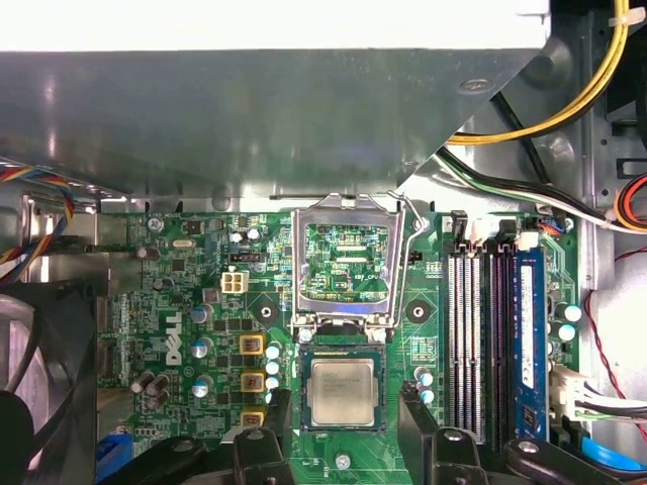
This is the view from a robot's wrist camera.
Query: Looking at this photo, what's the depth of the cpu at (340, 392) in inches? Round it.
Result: About 8 inches
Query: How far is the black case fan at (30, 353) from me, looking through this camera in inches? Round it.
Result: About 5 inches
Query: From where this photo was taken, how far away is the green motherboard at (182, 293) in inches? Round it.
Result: About 8 inches
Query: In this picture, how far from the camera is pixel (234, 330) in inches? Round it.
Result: About 8 inches
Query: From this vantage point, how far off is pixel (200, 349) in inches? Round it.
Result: About 7 inches
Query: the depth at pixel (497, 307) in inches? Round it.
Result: About 8 inches
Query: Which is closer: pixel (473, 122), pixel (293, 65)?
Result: Pixel (293, 65)
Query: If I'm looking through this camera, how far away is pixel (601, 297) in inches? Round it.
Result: About 8 inches
